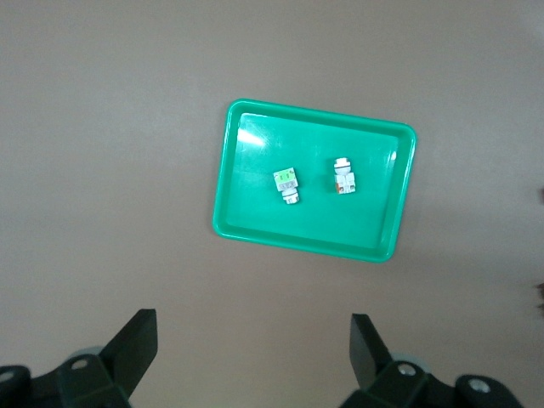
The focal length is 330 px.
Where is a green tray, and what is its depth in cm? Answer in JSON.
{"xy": [270, 138], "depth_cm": 60.7}
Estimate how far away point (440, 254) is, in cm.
62.5
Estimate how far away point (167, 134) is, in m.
0.613
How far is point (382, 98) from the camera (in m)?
0.591
